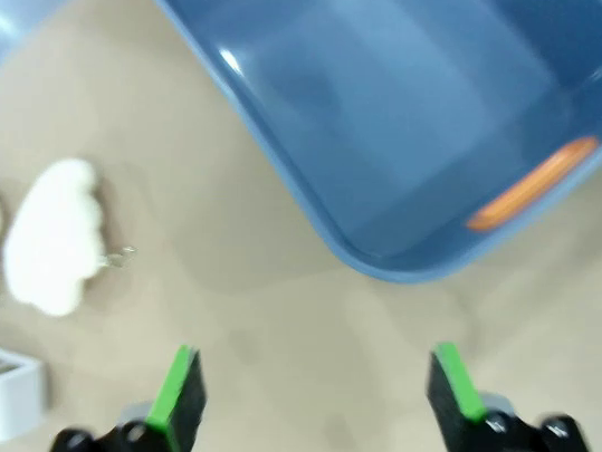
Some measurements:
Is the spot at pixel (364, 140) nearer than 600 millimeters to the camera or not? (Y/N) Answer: Y
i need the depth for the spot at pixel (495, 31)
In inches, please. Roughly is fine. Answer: 10 inches.
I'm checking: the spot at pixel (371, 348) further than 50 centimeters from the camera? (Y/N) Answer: N
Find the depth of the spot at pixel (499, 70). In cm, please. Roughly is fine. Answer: 24 centimeters from the camera.
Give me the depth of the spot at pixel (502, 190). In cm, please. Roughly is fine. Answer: The spot at pixel (502, 190) sits about 23 centimeters away.
